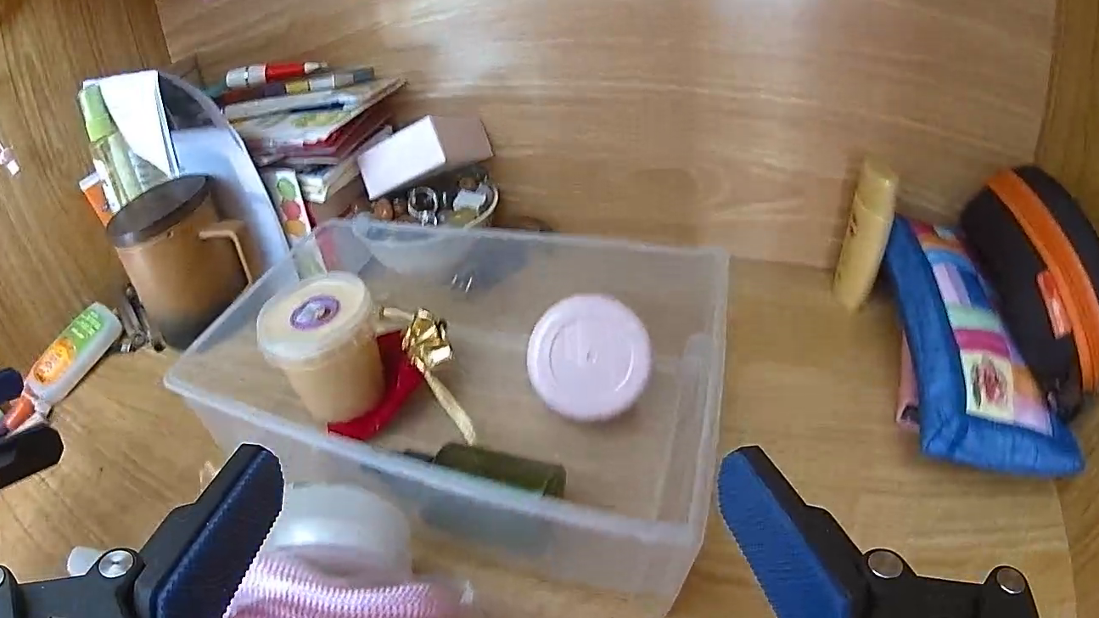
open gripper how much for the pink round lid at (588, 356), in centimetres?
6.0
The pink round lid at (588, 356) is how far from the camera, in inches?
9.6
